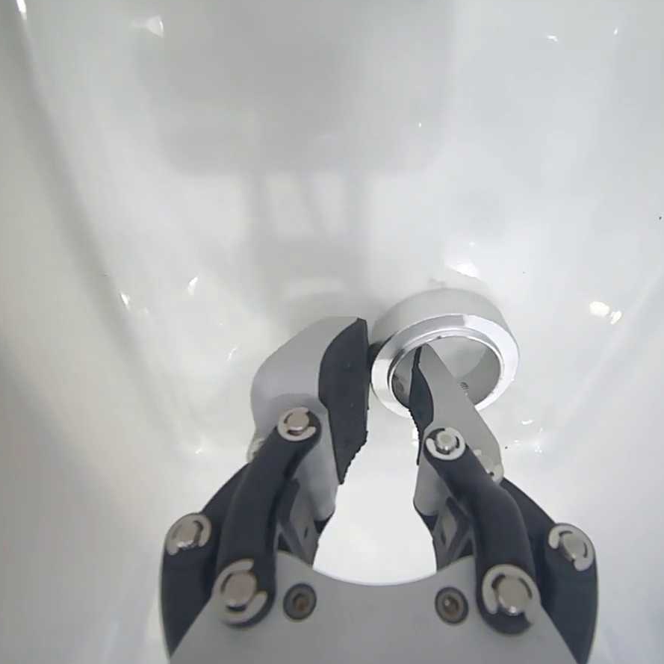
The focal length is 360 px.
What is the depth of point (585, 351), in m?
0.128
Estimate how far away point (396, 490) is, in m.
0.184
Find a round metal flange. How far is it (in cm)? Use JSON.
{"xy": [479, 369], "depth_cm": 12.8}
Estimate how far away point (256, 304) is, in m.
0.106
